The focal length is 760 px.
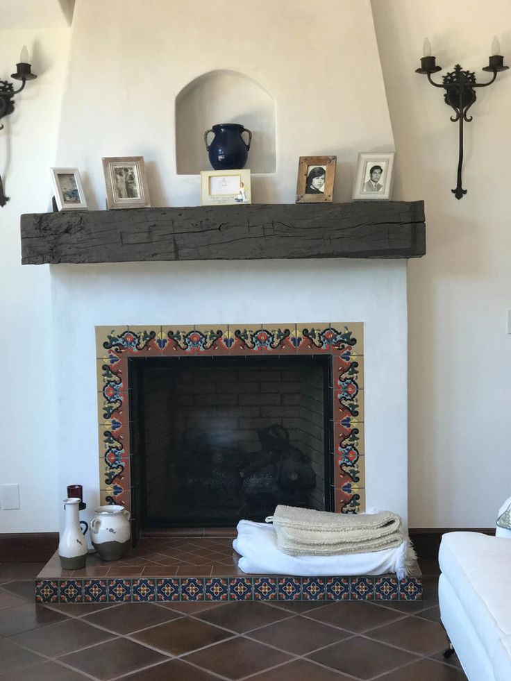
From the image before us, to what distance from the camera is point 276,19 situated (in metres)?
3.07

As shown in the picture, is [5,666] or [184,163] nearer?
[5,666]

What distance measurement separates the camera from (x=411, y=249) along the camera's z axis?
2955 mm

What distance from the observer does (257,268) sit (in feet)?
10.3

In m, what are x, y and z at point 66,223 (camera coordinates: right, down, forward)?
(-0.74, -0.46, 2.98)

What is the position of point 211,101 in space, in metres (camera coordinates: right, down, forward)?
(-0.19, -1.03, 3.27)

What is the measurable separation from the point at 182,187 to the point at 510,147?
1424mm

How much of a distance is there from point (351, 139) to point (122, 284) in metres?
1.11

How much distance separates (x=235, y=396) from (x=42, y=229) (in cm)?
110

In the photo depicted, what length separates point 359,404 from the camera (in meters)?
3.15

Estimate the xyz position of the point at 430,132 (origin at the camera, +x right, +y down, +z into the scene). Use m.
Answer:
(0.76, -0.90, 3.29)

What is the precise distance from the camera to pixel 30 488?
3.44m

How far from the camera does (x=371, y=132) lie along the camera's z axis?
308 centimetres

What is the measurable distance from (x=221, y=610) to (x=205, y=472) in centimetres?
76

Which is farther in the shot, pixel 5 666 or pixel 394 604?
pixel 394 604

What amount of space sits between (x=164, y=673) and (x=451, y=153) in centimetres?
236

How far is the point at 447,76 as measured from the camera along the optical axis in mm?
3227

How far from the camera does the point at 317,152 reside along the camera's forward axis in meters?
3.09

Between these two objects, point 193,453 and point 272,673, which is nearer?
point 272,673

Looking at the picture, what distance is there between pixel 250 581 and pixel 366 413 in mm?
823

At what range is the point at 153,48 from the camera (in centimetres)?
309

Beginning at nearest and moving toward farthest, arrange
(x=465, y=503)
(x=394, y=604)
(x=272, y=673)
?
1. (x=272, y=673)
2. (x=394, y=604)
3. (x=465, y=503)

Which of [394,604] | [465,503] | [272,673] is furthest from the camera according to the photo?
[465,503]
